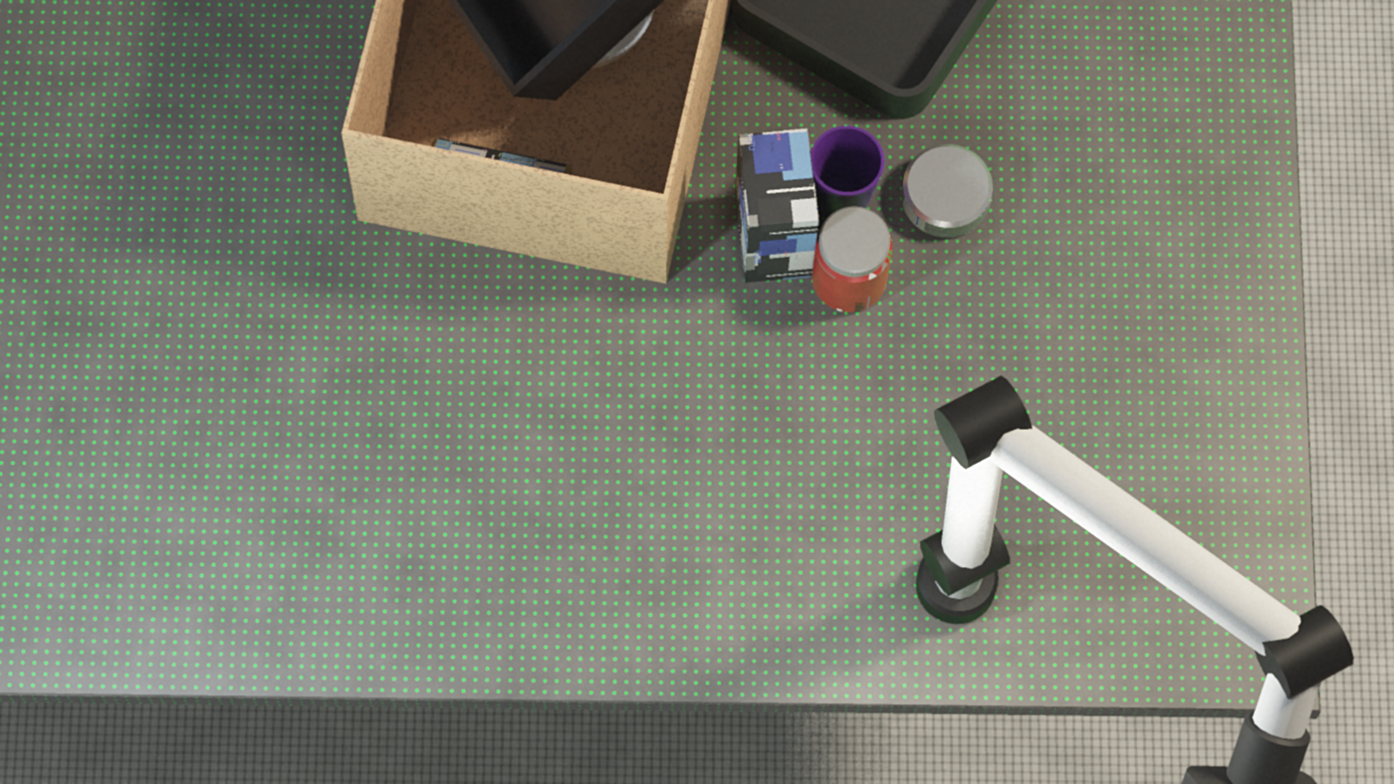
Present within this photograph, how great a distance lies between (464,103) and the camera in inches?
152.02

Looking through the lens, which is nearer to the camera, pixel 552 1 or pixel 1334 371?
pixel 552 1

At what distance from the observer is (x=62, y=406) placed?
3.762m

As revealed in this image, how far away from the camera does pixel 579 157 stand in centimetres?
384.5

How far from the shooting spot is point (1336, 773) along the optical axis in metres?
4.627

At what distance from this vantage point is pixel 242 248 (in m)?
3.815

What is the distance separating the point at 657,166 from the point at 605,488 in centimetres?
32.4

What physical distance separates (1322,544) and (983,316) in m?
1.052

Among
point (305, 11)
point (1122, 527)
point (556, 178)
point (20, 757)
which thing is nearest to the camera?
point (1122, 527)

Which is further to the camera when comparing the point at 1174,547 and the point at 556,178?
the point at 556,178

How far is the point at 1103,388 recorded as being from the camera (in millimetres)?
3782

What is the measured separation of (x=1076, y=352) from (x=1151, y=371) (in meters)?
0.072

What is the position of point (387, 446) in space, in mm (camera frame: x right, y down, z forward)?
(-289, 51, 3754)

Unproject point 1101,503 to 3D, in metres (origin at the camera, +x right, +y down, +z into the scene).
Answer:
(0.331, 0.092, 3.287)

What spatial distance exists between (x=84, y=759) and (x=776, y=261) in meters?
1.275

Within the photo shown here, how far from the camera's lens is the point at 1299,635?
3.286 meters

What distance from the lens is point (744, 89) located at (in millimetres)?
3873
